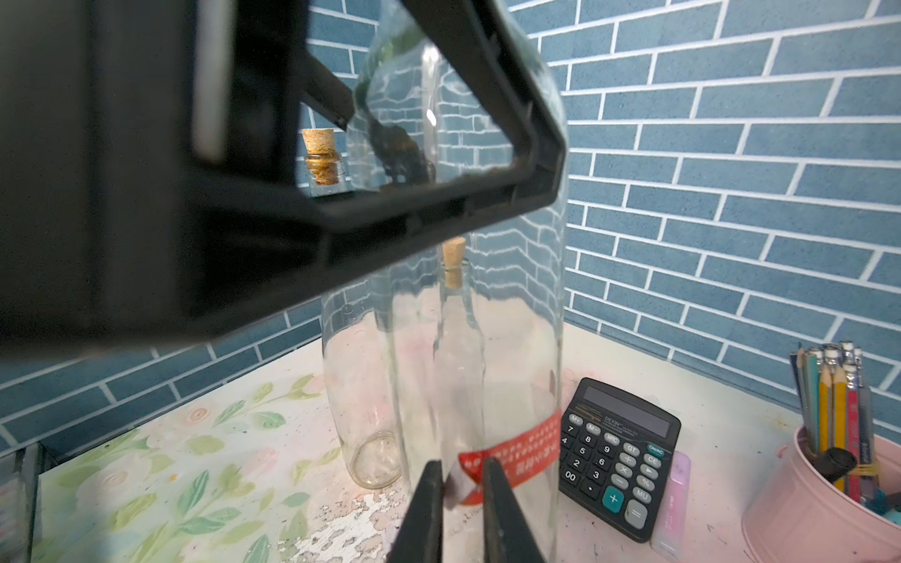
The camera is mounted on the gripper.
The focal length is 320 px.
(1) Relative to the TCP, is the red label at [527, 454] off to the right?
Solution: Yep.
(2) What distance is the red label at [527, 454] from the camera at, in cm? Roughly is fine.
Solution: 10
